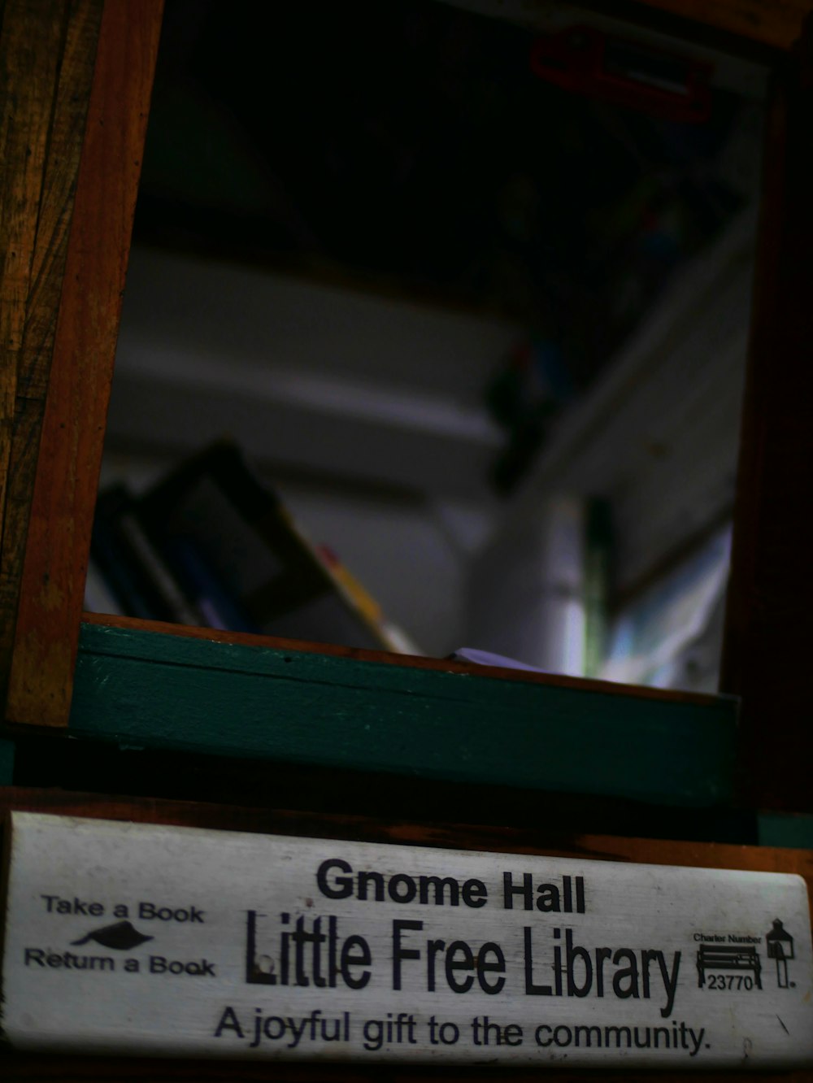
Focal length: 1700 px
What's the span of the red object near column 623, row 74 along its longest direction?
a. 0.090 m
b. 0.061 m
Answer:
a
